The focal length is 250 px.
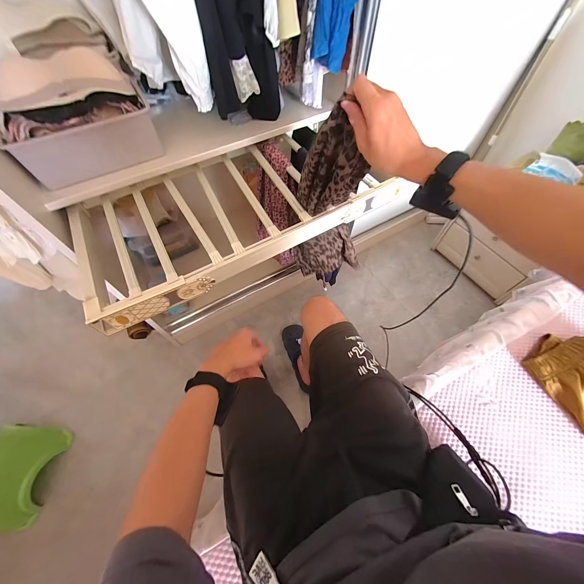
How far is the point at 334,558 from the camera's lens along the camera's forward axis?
1.143ft

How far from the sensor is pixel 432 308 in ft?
3.904

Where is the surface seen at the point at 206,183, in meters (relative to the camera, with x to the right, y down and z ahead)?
(-0.234, -0.297, 0.693)

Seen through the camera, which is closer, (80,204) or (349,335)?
(349,335)

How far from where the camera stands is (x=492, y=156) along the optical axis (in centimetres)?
125.5

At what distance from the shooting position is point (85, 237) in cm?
60.1

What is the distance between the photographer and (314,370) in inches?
23.46

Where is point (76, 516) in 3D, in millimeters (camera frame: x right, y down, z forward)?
(-806, 839, 947)

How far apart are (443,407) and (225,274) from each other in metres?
0.582

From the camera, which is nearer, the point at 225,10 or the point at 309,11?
the point at 225,10

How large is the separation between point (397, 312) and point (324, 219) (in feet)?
2.698

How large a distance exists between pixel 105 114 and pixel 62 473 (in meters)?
1.229

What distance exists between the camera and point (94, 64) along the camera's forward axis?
0.563 m

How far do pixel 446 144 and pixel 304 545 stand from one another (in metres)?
1.586

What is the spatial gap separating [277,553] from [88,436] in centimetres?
106.4

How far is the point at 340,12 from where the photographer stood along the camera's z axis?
56.6 centimetres

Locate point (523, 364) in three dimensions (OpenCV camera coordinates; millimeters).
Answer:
(557, 174, 608)

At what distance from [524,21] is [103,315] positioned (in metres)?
1.548

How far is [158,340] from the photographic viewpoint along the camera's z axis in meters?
1.218

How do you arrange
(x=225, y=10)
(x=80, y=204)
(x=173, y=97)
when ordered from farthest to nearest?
(x=173, y=97)
(x=80, y=204)
(x=225, y=10)

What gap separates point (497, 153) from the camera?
123.6 centimetres

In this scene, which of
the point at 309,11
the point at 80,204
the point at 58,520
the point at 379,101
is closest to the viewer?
the point at 379,101

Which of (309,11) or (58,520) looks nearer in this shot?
(309,11)
